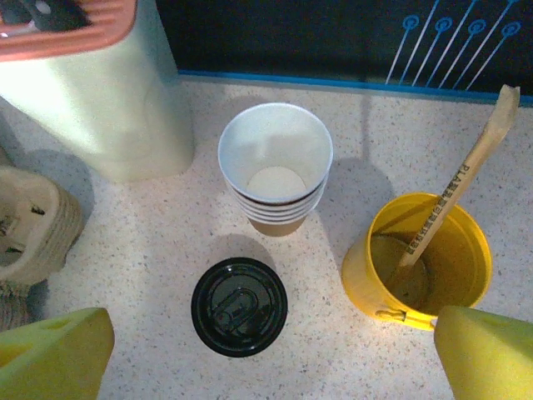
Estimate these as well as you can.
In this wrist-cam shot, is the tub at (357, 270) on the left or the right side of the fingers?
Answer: Right.
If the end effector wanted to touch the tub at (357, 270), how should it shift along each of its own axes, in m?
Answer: The TCP reaches the tub at (357, 270) after a tool-frame translation of 0.076 metres to the right, 0.106 metres down and 0.161 metres forward.
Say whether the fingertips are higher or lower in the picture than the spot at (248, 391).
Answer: The fingertips are higher in the picture.
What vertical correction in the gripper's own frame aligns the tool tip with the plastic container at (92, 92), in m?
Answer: For the arm to point straight at the plastic container at (92, 92), its up/down shift in the gripper's frame is 0.038 metres up.
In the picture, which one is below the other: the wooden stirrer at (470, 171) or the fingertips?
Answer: In the picture, the fingertips are below the wooden stirrer at (470, 171).
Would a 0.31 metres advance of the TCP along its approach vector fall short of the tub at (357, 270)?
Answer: No
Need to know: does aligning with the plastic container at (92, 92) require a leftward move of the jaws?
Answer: Yes
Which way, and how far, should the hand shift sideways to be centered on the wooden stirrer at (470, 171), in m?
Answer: 0.146 metres to the right to line up with the wooden stirrer at (470, 171).
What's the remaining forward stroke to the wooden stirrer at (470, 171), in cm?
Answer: Approximately 15.4 centimetres.
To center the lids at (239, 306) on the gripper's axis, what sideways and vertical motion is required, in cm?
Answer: The in-plane displacement from the gripper axis to the lids at (239, 306) amounts to 3.0 centimetres to the left and 15.8 centimetres down.
